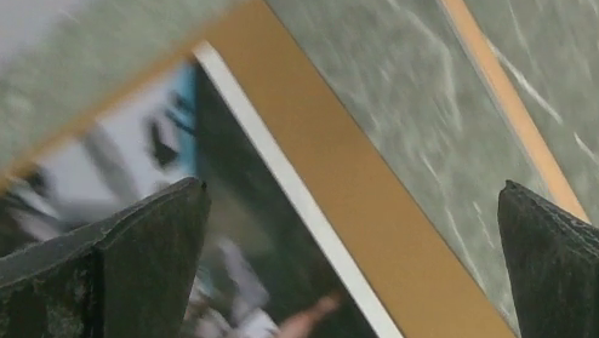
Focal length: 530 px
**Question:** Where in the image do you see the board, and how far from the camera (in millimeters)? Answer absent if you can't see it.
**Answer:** [369, 211], 435 mm

